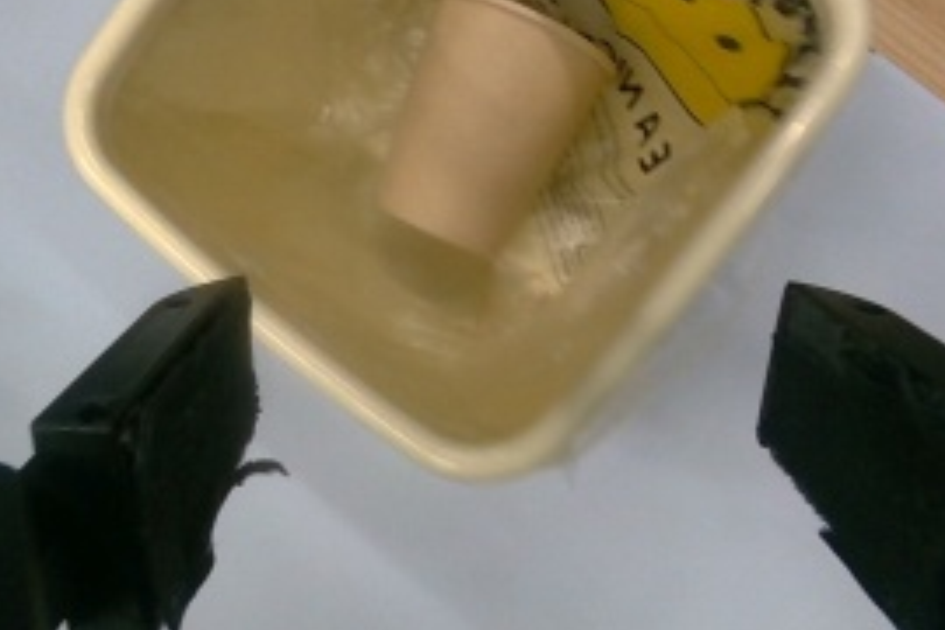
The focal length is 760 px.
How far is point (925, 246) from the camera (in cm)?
30.9
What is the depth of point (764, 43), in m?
0.205
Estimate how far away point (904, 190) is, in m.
0.312
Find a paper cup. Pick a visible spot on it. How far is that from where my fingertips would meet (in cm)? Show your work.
Where the fingertips would meet: at (492, 337), depth ≈ 11.2 cm
Paper cup: at (512, 75), depth ≈ 25.9 cm
Ahead = object depth − fingertip depth = 25.9 − 11.2 = 14.7 cm
Right of the fingertips ≈ 1.8 cm
Down from the fingertips ≈ -8.1 cm
Distance = √(ahead² + right² + down²) = √(14.7² + 1.8² + (-8.1)²) = 16.9 cm
